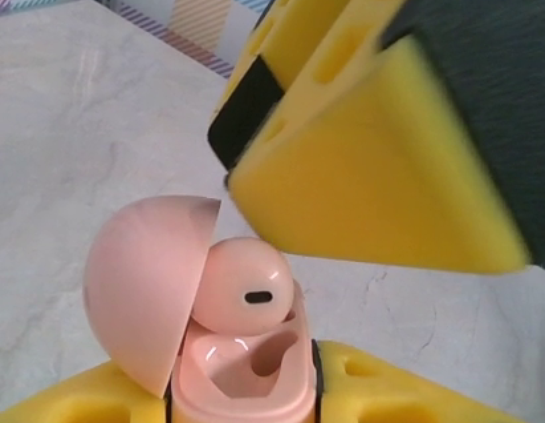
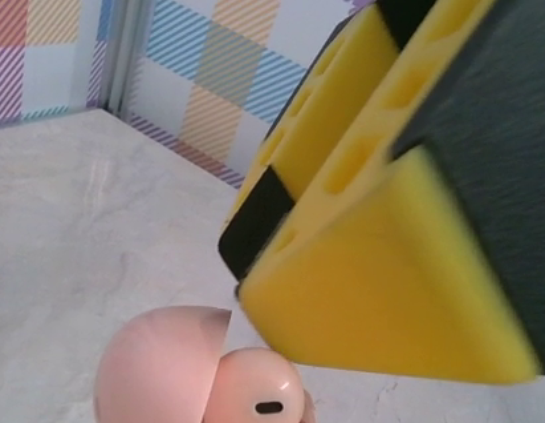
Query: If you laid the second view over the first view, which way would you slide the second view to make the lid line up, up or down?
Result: up
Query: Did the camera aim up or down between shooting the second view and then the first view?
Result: down
